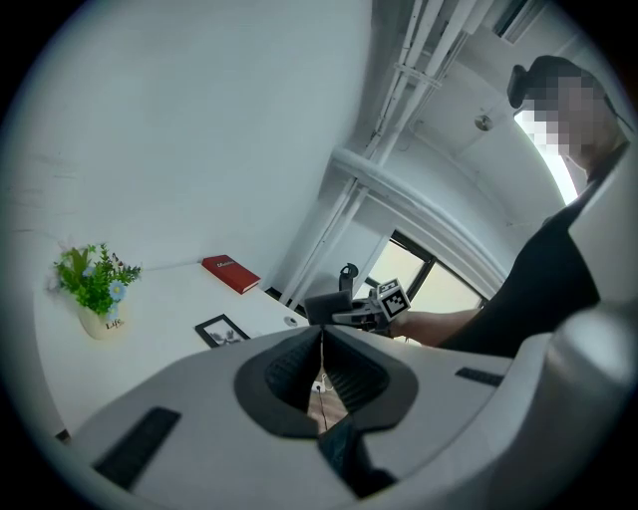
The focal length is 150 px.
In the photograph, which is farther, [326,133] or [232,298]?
[326,133]

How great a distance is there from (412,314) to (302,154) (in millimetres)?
1127

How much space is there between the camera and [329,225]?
1792 mm

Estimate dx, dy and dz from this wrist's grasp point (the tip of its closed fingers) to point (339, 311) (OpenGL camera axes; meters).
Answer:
(0.045, -0.097, -0.271)

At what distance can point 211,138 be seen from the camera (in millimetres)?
362

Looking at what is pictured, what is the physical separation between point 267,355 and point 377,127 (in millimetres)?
2262

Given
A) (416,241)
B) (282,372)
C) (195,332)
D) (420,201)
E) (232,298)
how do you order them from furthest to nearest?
(416,241)
(420,201)
(232,298)
(195,332)
(282,372)

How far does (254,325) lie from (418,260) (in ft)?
8.188

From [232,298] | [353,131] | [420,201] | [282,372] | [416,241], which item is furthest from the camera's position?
[416,241]

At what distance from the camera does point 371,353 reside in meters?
0.069

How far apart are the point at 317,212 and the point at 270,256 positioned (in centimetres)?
87.0

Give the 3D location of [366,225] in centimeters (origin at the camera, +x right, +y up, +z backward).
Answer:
(62.6, 38.6, -193.6)

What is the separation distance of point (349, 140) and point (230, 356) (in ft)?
7.372

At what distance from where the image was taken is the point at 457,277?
83.99 inches

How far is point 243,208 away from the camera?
74.2 cm

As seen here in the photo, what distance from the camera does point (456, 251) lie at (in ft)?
6.229

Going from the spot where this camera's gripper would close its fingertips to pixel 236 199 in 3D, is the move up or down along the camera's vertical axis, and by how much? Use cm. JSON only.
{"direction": "up", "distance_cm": 32.1}

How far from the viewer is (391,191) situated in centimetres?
153.0

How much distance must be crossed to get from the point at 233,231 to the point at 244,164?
1.189ft

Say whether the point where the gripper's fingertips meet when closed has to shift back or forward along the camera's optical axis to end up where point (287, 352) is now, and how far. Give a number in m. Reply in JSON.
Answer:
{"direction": "back", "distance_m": 0.039}

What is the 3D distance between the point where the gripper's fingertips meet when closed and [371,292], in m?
0.320

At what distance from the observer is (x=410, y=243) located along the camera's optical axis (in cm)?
211.0

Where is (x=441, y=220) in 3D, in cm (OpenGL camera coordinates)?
(140.3, 39.2, -143.9)

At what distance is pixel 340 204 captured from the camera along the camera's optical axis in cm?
175.3

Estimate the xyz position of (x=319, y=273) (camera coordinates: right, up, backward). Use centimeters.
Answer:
(0.2, -25.6, -201.3)

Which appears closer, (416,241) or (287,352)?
(287,352)

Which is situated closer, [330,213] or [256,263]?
[256,263]
